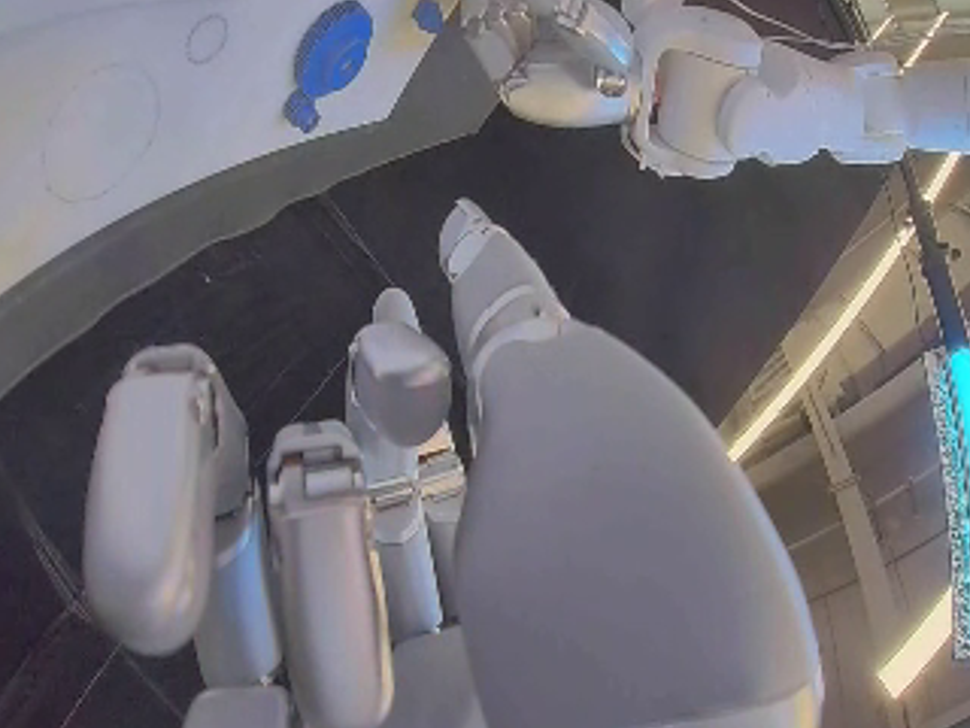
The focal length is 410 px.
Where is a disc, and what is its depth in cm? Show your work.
Position in the image: (334, 50)
Edges: (303, 96), (362, 7)
Size in pixels = √((362 - 303)² + (96 - 7)²) = 107 px
True size ≈ 6.0 cm
Depth = focal length × true size / size in pixels = 410 × 6.0 / 107 = 23.0 cm
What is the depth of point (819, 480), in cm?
233.1
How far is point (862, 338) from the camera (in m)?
2.432
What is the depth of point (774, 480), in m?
2.602
